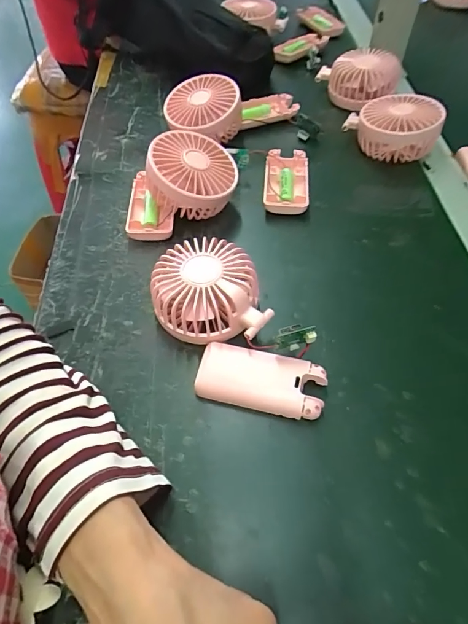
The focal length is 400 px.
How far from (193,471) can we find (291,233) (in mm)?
247

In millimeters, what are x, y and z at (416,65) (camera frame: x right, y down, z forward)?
(420, -567, 921)

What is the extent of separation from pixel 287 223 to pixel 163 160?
13.7 cm

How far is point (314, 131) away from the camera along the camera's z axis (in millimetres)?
485

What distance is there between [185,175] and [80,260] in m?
0.130

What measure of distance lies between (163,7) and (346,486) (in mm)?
556

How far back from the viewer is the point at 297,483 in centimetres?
26.9

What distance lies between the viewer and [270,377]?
29.9 cm

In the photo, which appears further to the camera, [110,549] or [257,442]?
[257,442]

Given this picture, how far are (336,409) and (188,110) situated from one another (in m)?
0.363

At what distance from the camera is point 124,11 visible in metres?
0.547

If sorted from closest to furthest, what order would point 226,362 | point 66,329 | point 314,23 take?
1. point 226,362
2. point 66,329
3. point 314,23

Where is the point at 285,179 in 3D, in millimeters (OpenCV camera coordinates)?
(54, -139, 419)

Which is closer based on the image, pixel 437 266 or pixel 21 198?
pixel 437 266

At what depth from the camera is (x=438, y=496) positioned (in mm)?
262

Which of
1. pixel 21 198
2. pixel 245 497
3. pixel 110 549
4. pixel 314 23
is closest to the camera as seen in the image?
pixel 110 549

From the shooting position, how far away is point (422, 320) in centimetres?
34.2

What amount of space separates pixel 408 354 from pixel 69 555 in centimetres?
27.1

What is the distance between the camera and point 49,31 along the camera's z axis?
82.1 cm

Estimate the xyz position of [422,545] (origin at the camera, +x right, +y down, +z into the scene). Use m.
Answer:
(0.117, 0.144, 0.248)

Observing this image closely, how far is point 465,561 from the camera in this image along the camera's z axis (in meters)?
0.241

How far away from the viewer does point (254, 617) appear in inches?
7.50
